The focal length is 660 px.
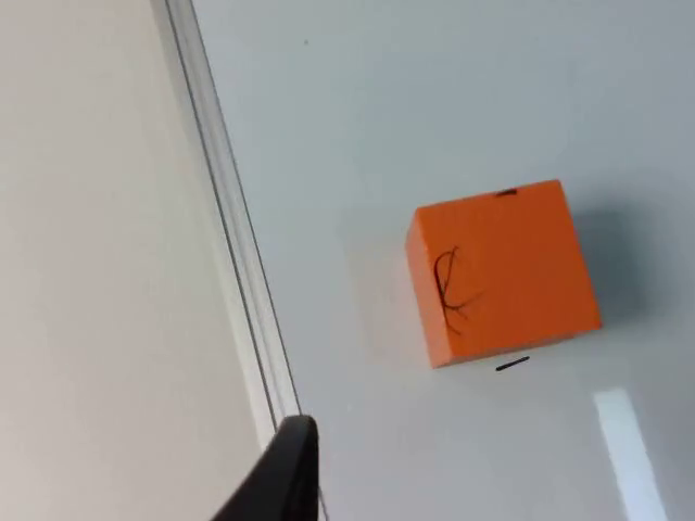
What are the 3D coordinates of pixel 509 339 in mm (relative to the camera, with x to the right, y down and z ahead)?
(50, 21, 212)

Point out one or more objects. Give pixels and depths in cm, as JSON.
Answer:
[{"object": "orange cube", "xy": [501, 271], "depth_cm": 21.6}]

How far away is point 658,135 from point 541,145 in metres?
0.051

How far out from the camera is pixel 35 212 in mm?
275

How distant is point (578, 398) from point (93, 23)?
260 millimetres

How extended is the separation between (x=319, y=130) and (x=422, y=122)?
0.045m

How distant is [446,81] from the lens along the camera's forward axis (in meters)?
0.293

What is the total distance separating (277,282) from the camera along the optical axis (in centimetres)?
26.8

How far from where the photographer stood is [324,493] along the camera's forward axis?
9.83 inches

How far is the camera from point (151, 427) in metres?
0.255

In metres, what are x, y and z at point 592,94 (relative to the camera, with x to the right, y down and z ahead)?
(0.105, -0.078, 0.294)

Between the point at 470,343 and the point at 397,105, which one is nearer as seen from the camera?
the point at 470,343

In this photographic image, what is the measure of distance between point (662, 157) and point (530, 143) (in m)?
0.057

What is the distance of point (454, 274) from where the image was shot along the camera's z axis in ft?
0.708

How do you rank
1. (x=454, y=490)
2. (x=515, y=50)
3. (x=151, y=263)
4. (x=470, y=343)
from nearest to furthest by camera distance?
(x=470, y=343) < (x=454, y=490) < (x=151, y=263) < (x=515, y=50)

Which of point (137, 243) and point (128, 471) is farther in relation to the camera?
point (137, 243)

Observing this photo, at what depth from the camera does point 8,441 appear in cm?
25.2

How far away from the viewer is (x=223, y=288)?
268mm
